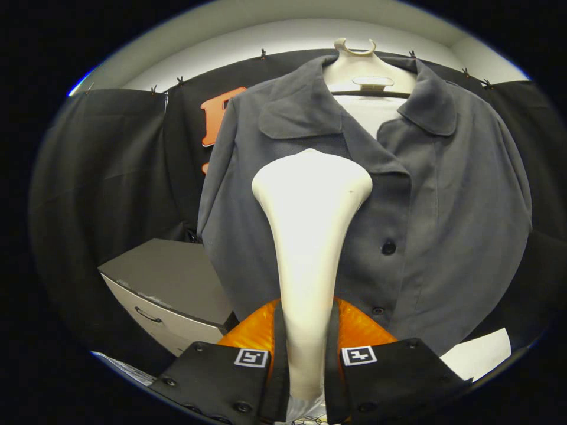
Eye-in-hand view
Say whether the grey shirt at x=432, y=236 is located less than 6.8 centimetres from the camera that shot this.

no

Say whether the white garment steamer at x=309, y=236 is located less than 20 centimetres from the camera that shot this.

yes

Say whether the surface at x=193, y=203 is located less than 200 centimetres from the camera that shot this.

yes

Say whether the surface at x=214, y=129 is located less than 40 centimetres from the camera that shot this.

no

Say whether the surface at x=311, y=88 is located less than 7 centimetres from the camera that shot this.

no

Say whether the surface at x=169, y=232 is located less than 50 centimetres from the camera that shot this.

no

